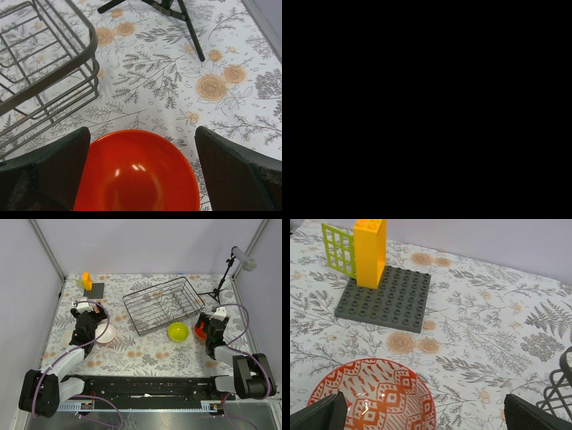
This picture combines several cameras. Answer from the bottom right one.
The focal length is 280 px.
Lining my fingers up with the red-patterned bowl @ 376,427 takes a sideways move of 5.2 cm left.
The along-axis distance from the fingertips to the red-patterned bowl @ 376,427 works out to 5.2 cm.
